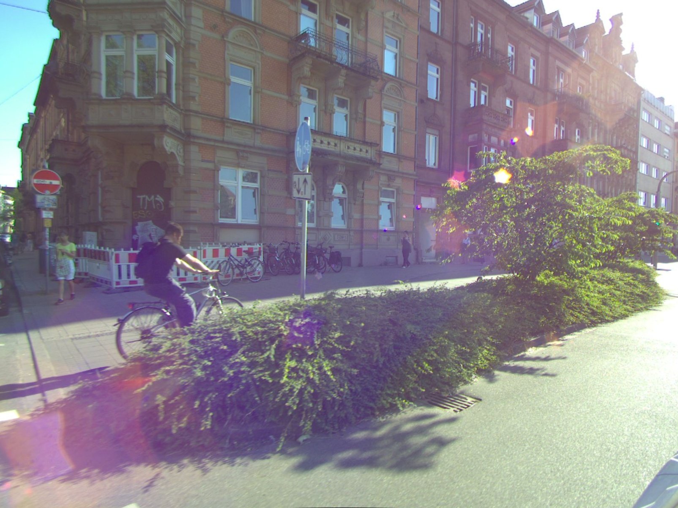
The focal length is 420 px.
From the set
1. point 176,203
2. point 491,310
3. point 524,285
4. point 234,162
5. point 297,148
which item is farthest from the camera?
point 234,162

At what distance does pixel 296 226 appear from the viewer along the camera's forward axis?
17.4 metres

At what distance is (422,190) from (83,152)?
15836 mm

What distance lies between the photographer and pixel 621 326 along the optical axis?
755cm

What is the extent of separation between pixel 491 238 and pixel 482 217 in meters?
0.70

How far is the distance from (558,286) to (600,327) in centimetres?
97

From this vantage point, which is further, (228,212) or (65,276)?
(228,212)

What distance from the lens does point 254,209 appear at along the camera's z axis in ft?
54.7

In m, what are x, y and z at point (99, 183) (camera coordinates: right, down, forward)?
(-8.68, -2.46, 15.36)

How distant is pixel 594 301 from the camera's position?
817 cm

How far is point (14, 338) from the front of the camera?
21.4 feet

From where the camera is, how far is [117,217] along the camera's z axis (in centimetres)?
1477

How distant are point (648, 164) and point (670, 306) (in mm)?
46209

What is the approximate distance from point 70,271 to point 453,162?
1953 centimetres

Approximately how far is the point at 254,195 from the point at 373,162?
543 cm

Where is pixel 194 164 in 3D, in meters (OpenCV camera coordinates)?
(-4.98, -2.99, 14.58)

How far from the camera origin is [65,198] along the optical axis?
24.5 metres

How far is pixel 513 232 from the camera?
8322 mm

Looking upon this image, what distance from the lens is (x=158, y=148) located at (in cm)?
1345

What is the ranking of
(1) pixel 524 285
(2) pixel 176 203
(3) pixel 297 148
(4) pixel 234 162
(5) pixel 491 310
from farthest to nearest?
(4) pixel 234 162 → (2) pixel 176 203 → (1) pixel 524 285 → (5) pixel 491 310 → (3) pixel 297 148

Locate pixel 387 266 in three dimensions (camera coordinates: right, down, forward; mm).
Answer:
(2147, 506, 18673)

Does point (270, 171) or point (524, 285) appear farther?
point (270, 171)

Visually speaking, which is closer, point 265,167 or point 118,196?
point 118,196
